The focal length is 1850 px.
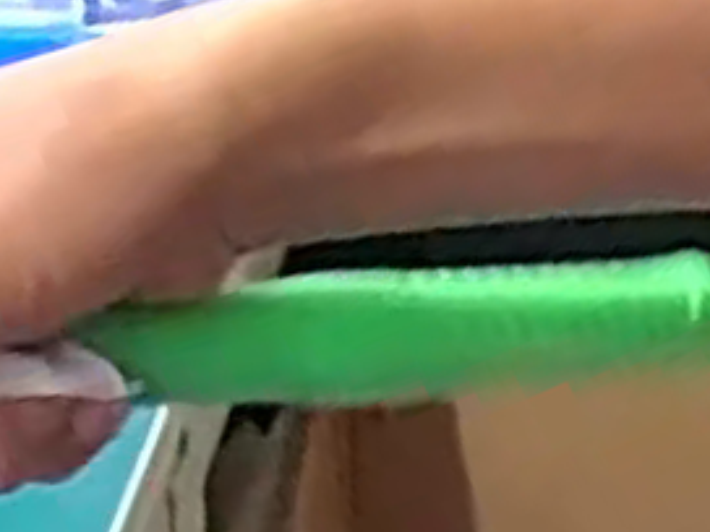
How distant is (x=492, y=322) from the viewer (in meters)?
0.435

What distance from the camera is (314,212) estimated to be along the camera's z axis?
0.370 m

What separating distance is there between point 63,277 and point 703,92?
0.145 m

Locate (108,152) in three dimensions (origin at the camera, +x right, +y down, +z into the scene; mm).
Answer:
(-45, -21, 332)

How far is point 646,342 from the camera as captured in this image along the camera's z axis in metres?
0.468

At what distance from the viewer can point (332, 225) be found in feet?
1.238

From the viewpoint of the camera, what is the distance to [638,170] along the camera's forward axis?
1.325 feet

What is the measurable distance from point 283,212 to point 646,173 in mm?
87

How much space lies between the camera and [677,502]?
1.316m

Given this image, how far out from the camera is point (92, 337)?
0.359 m

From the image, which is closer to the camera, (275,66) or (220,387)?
(275,66)

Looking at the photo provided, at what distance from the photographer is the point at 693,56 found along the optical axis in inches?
15.42

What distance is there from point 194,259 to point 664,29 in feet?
0.365

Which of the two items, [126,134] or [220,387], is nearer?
[126,134]

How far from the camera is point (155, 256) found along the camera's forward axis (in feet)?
1.127

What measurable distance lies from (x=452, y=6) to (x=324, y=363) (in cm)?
8.7

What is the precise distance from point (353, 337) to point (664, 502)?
3.067 feet

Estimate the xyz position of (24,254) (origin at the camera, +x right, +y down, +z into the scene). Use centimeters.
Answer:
(-5.9, -0.2, 32.5)

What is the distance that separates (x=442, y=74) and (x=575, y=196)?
52mm

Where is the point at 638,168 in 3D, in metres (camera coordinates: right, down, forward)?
(0.061, -0.021, 0.404)
